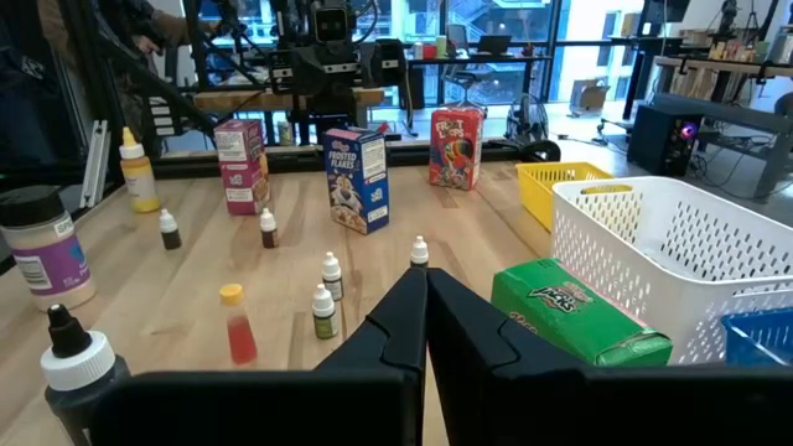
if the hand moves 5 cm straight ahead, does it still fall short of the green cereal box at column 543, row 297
Yes
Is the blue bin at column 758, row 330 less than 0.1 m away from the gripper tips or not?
No
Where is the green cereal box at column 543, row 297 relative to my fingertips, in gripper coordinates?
5.7 cm to the right, 4.3 cm down, 6.4 cm forward
